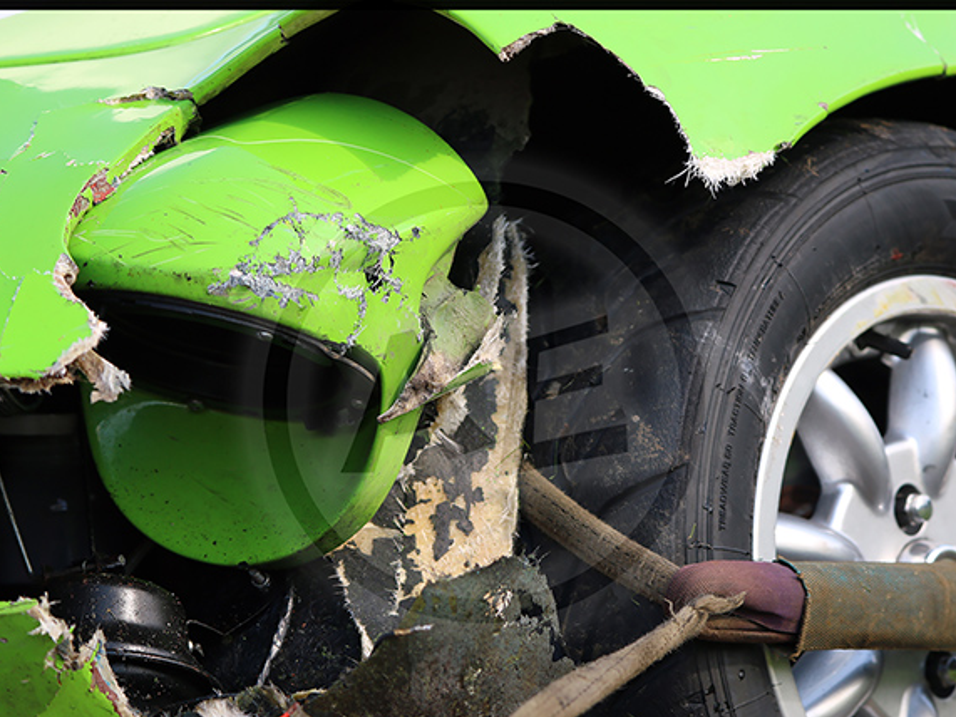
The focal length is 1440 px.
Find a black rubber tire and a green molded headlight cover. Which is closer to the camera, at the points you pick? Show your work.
Black rubber tire: at (719, 372), depth ≈ 89.0 cm
Green molded headlight cover: at (282, 282), depth ≈ 75.1 cm
Compare the depths: 75.1 < 89.0
Closer: green molded headlight cover
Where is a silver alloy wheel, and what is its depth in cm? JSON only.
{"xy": [925, 513], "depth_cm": 104.0}
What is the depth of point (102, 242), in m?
0.752
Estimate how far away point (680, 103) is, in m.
0.858
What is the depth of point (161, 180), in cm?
77.2
